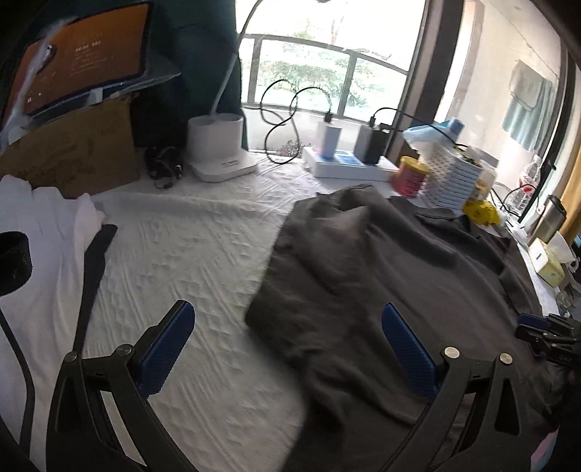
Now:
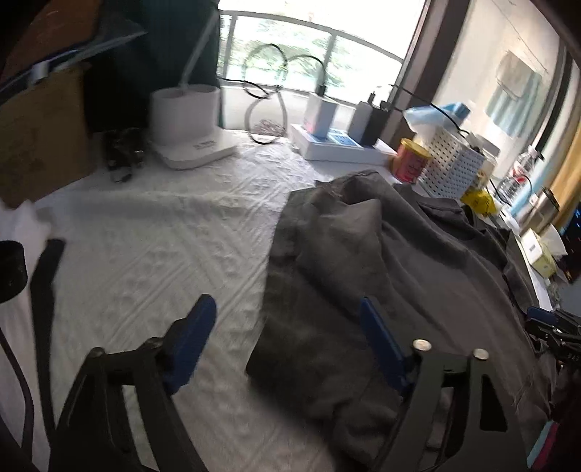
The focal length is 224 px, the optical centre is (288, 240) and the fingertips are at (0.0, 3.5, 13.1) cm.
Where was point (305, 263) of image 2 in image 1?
[299, 251]
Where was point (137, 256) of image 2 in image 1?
[174, 240]
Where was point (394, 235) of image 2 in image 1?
[381, 236]
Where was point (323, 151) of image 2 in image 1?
[329, 169]
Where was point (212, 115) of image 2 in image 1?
[237, 139]
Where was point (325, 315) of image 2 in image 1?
[310, 288]
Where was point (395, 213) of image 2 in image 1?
[384, 218]
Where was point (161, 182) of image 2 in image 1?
[195, 190]
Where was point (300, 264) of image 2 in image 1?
[295, 251]
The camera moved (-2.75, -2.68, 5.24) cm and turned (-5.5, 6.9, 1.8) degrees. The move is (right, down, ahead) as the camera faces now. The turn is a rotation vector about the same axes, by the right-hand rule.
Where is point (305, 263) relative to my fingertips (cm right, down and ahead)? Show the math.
In image 1: (299, 251)
Lens distortion: small
With the camera's turn undone = (299, 251) rotated by (5.5, -6.9, -1.8) degrees = (272, 230)
Shift in x = 272 - 305 = -33 px
Pixels from centre = 272 - 288 = -16 px
Depth = (focal length * move right - pixels from centre * move ahead) / shift = (224 * (-2.75) - (-16) * 5.24) / (-33) = (-616 - (-83.84)) / (-33) = -532.16 / (-33) = 16.1 cm
Right of the camera = (x - centre x) * depth / focal length = (305 - 288) * 16.1 / 224 = 1.2 cm
Down from the camera = (y - centre y) * depth / focal length = (263 - 240) * 16.1 / 224 = 1.7 cm
Offset = (right, down, depth) - fingertips = (1.2, 1.7, 16.1) - (0.0, 3.5, 13.1) = (1.2, -1.8, 3.0) cm
Is that point where the fingertips would close? no
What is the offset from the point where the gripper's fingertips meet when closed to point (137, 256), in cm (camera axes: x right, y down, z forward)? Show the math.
In image 1: (174, 240)
Lens distortion: too large to triangulate
Depth ≈ 13.7 cm
Right of the camera ≈ -11.1 cm
Down from the camera ≈ 1.2 cm
Offset = (right, down, depth) - fingertips = (-11.1, 1.2, 13.7) - (0.0, 3.5, 13.1) = (-11.1, -2.3, 0.6) cm
Is that point where the fingertips would close? no
